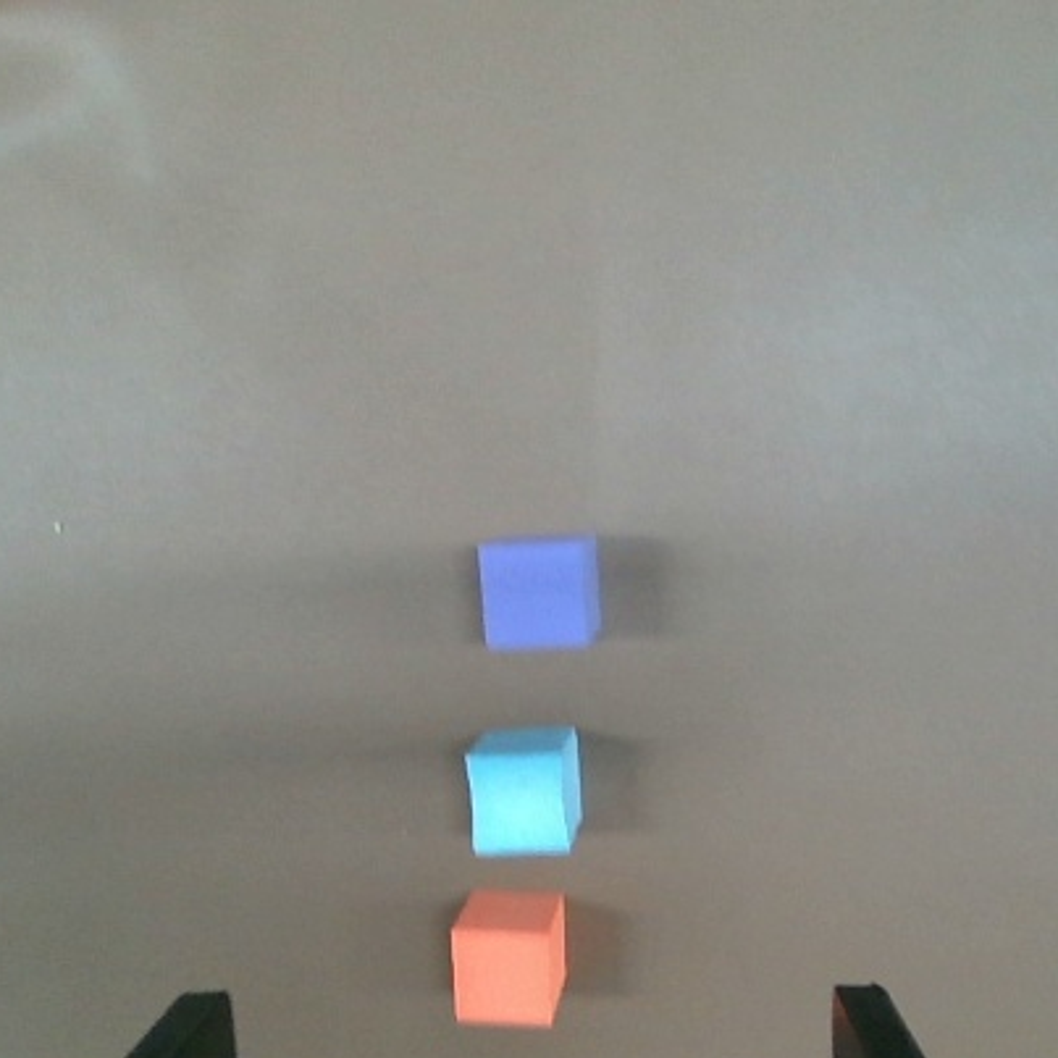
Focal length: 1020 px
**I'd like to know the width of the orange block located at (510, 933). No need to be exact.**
0.07 m.

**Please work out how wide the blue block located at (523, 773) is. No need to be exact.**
0.07 m.

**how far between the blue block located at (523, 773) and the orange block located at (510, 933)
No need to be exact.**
0.11 m.

